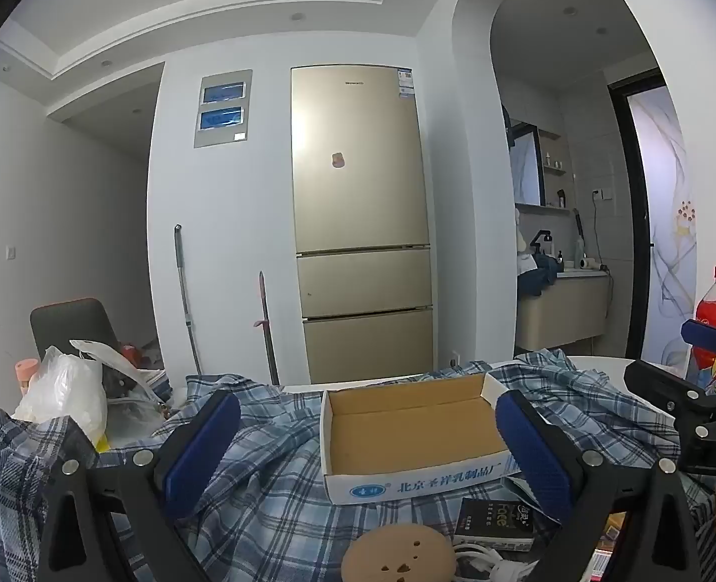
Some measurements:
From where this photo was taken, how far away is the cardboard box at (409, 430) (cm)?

35.1 cm.

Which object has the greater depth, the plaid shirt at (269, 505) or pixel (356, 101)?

Pixel (356, 101).

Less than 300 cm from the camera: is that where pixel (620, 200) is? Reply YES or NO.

YES.

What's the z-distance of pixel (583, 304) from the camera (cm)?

140.2 cm.

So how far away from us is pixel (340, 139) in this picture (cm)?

108.7 cm.

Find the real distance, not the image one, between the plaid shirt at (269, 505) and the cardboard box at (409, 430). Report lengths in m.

0.195 m.

